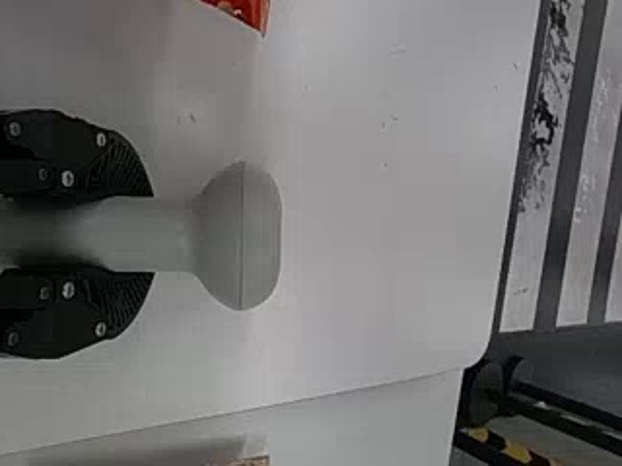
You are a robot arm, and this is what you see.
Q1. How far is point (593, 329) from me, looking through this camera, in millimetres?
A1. 3135 millimetres

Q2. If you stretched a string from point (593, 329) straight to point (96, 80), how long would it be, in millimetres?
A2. 3704 millimetres

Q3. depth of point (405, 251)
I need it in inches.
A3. 14.4 inches

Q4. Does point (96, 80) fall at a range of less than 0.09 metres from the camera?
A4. No

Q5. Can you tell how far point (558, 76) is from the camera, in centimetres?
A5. 231.1 centimetres

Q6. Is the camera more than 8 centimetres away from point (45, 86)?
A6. Yes

